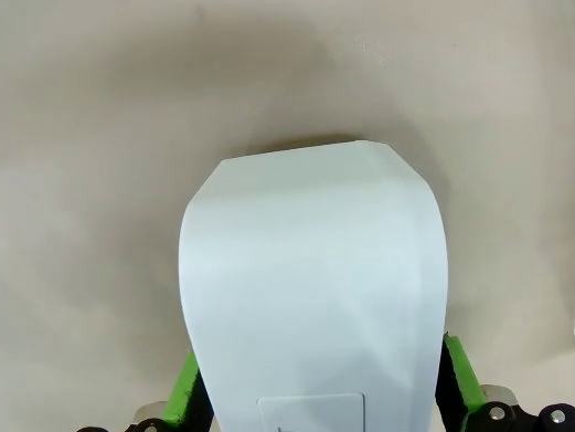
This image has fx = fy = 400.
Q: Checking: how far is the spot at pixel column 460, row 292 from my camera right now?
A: Around 14.9 cm
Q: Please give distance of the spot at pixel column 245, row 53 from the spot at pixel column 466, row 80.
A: Around 7.3 cm
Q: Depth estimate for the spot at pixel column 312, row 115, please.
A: Around 12.4 cm
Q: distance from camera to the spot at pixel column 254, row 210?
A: Around 7.8 cm
